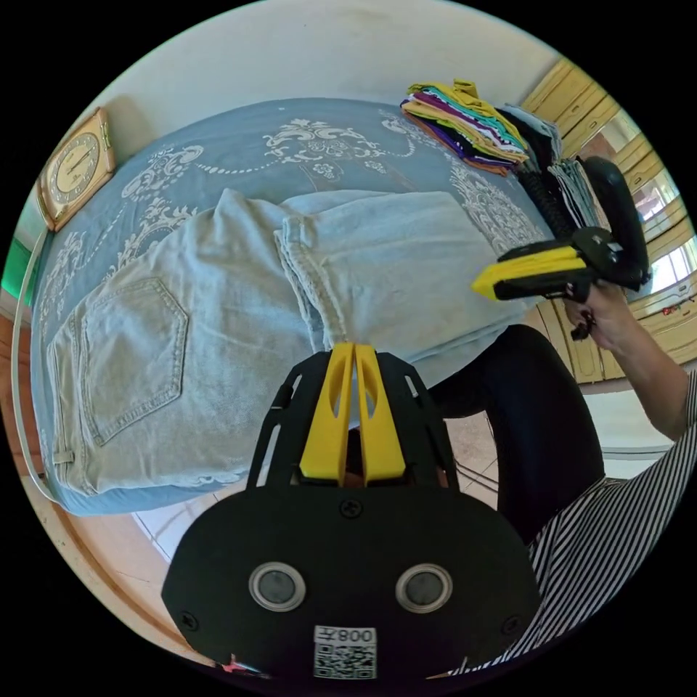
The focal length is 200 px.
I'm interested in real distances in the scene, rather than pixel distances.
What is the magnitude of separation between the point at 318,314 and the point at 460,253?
0.277 meters

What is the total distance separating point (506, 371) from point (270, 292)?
0.432 metres

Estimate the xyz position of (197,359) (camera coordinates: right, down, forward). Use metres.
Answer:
(-0.198, 0.004, 0.217)

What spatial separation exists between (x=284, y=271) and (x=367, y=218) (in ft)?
0.526

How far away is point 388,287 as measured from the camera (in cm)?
27.0

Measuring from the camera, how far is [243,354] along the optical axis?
0.229m

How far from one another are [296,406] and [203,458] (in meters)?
0.195

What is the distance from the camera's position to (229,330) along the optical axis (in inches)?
9.03

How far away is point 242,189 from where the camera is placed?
0.302m

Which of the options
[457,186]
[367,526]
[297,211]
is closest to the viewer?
[367,526]

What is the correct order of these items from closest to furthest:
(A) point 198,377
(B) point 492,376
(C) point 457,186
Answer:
(A) point 198,377 < (B) point 492,376 < (C) point 457,186

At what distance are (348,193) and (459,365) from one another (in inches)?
13.45

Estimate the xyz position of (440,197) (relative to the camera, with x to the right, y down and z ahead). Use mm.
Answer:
(179, -319, 317)

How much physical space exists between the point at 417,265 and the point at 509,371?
0.267 meters

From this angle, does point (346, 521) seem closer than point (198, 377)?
Yes

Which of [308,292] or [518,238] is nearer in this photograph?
[308,292]

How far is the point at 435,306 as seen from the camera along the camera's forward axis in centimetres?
28.1

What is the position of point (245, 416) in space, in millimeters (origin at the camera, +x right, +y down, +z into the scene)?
(-125, 70, 214)

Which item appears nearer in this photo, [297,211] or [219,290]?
[219,290]

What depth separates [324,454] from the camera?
0.220 feet

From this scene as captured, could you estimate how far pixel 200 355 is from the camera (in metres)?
0.219

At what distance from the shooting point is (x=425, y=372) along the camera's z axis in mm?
278

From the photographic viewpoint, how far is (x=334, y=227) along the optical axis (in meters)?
0.277
